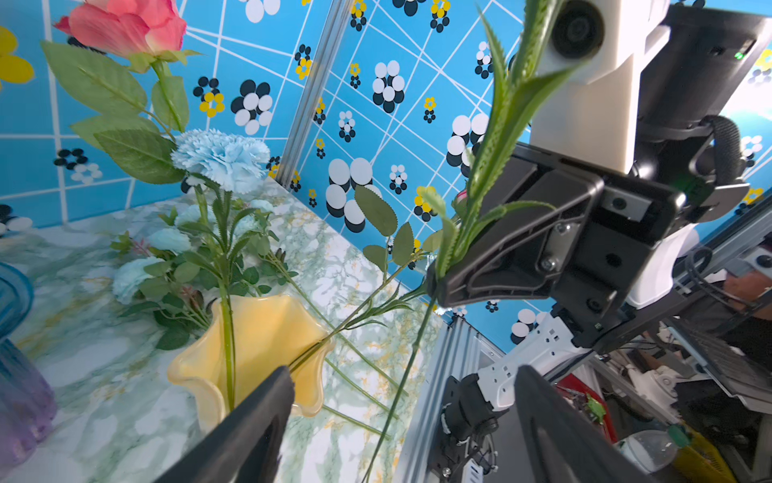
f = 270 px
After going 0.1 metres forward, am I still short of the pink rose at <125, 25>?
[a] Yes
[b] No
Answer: a
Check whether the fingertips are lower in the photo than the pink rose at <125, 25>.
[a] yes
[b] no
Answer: a
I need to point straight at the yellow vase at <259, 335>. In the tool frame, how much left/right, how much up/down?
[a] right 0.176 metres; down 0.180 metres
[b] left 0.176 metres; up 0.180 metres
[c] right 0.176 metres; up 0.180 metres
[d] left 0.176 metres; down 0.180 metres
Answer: d
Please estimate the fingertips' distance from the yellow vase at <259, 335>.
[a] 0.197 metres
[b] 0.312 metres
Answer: b
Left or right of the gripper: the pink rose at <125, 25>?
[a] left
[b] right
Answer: a
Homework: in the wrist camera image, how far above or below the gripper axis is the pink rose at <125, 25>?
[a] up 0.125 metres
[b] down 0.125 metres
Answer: a
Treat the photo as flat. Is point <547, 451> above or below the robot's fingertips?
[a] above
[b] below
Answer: b
